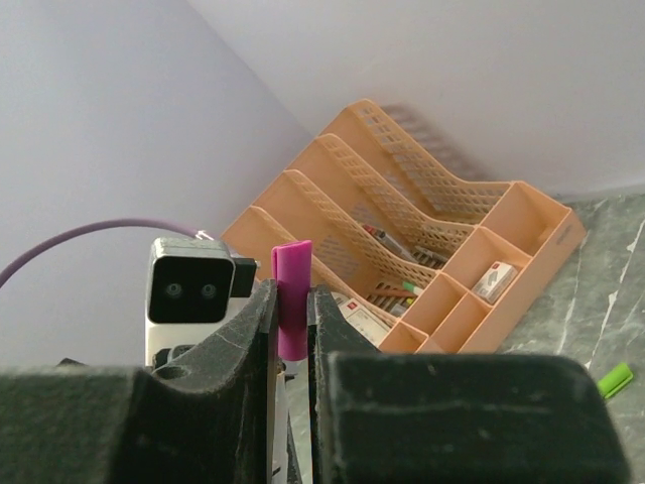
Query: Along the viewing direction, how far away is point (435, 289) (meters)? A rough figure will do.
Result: 0.55 metres
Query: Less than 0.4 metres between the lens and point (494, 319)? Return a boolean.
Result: false
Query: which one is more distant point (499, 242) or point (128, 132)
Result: point (128, 132)
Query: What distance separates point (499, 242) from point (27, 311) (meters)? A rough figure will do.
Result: 0.68 metres
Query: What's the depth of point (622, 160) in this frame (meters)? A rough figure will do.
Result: 0.56 metres
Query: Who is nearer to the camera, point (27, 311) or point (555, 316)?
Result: point (555, 316)
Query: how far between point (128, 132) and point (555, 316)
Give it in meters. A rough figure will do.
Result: 0.69 metres
